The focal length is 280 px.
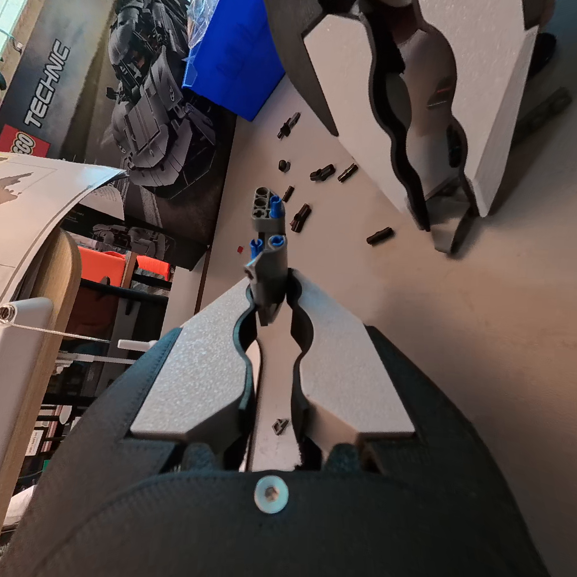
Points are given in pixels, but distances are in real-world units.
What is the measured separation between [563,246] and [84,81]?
0.496 metres

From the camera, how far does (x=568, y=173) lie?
12.3 centimetres

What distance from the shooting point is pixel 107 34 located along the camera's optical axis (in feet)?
1.220

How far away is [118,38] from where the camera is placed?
381 mm

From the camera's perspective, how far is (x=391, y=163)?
135 millimetres

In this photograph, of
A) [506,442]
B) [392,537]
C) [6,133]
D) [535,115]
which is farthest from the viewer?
[6,133]

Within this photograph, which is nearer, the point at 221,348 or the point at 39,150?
the point at 221,348

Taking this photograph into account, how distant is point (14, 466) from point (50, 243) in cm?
15.1

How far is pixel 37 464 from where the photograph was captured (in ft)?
7.355

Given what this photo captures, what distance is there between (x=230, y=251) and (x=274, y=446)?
245 mm

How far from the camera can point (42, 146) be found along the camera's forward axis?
1.025 feet

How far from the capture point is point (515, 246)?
0.422 feet

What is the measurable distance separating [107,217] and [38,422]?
237.7cm

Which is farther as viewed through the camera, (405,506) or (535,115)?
(535,115)

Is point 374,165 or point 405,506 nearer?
point 405,506

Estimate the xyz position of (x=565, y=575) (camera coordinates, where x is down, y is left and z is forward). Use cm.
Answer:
(9.3, -8.9, 9.0)

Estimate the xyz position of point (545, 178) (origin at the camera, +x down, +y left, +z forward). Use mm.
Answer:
(-47, -109, 128)

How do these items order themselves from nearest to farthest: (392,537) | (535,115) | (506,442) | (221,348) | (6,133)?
(392,537) → (221,348) → (506,442) → (535,115) → (6,133)

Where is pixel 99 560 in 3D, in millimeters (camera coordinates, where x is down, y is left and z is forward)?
(41, 29, 38)

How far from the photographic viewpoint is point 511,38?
0.310 ft

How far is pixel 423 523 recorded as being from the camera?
0.148 ft

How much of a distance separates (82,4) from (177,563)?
569 mm

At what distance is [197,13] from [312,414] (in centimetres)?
43.5
